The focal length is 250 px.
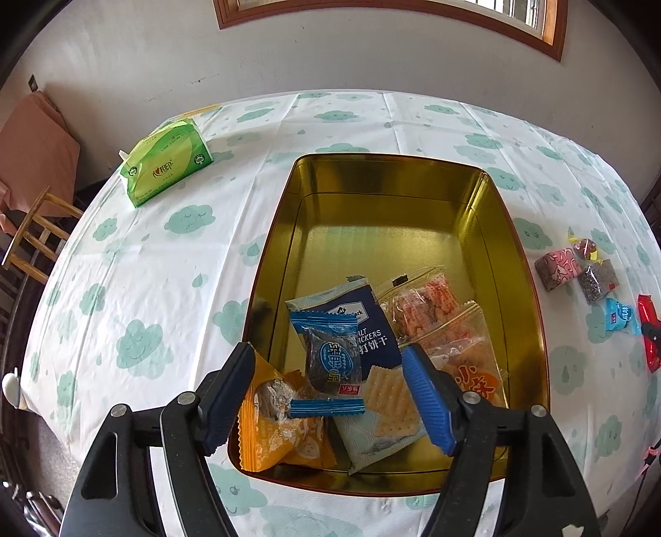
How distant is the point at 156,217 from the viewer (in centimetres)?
26.0

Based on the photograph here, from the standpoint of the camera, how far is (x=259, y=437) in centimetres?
10.1

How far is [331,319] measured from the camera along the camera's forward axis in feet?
0.498

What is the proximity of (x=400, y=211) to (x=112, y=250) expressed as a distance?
0.353 metres

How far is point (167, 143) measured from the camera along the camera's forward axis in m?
0.253

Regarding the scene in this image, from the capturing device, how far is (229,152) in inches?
12.27

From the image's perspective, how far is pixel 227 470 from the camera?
0.130 metres

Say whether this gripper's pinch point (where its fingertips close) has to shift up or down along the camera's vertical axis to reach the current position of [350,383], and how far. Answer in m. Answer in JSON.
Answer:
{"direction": "down", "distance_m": 0.020}

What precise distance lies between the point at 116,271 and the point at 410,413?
32.7 cm

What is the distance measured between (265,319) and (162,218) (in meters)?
0.215

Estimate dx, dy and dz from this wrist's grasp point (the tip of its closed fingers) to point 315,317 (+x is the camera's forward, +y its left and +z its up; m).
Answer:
(0.019, 0.008, 0.013)

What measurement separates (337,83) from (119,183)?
3.171 ft

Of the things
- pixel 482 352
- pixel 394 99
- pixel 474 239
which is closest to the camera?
pixel 482 352

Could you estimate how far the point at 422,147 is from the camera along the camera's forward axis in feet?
0.936

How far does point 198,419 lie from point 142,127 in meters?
1.758

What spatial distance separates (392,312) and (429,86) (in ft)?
3.777

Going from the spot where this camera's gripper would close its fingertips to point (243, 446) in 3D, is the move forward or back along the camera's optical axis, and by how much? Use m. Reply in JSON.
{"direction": "back", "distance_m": 0.037}

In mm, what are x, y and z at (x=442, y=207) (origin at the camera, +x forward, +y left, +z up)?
(227, -112, 72)

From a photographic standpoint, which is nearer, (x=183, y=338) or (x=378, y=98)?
(x=183, y=338)

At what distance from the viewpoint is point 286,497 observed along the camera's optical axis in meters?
0.120

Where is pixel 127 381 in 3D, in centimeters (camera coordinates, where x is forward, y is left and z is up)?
(16.2, 18.1, -9.0)

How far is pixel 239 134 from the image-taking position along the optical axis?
34.0cm

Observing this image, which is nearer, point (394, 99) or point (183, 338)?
point (183, 338)

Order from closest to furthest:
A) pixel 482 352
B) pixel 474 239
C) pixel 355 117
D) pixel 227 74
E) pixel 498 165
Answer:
pixel 482 352, pixel 474 239, pixel 498 165, pixel 355 117, pixel 227 74

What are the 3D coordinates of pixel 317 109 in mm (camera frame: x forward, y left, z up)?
(360, 19, 289)

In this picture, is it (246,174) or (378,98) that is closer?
(246,174)

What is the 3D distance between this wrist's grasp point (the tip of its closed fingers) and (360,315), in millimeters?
39
